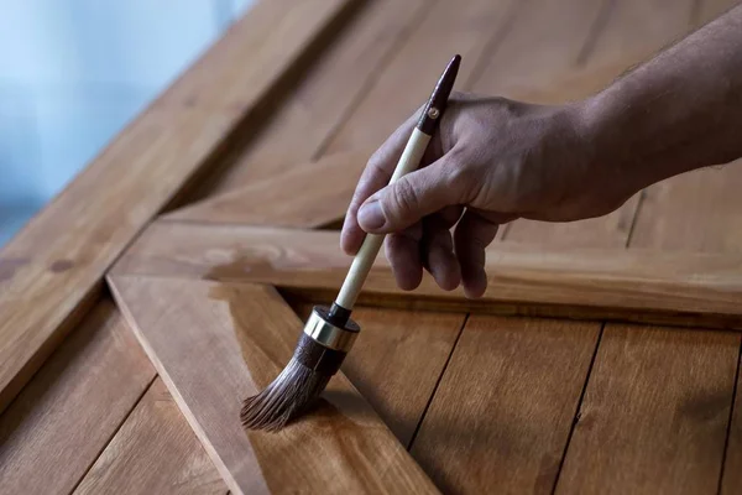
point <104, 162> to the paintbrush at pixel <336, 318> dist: 42.8 cm
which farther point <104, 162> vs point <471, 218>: Point <104, 162>
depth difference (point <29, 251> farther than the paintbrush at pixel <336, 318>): 23.4 cm
